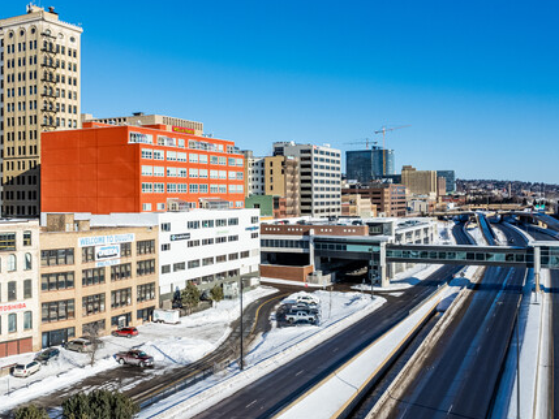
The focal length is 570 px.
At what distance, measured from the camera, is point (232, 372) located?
56.8 m

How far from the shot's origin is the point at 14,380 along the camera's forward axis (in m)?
56.6

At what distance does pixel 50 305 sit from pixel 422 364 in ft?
143

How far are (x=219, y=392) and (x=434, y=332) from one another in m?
35.5

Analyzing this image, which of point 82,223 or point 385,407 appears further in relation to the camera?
point 82,223

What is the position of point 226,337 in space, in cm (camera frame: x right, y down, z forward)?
(-697, 1672, 7395)

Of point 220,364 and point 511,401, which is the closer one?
point 511,401

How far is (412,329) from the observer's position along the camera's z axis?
2916 inches

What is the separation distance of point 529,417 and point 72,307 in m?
51.8

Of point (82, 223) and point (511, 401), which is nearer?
point (511, 401)

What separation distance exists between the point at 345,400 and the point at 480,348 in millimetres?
27435

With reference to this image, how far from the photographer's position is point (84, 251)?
71.4 meters

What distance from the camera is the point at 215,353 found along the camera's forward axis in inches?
2618

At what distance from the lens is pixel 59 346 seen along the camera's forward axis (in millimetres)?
67443

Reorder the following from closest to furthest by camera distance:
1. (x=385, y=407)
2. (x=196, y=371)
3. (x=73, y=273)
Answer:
(x=385, y=407)
(x=196, y=371)
(x=73, y=273)

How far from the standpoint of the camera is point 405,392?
171ft

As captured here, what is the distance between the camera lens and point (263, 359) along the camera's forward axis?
60.2 meters

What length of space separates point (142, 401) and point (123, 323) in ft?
95.9

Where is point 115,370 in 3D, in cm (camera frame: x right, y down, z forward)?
(-1741, 1706, 6006)

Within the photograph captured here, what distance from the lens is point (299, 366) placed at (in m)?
58.7

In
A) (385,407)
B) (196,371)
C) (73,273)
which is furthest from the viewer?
(73,273)

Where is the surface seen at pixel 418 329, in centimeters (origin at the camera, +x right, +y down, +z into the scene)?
(1878, 1625, 7683)

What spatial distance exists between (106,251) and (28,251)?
10.9 metres
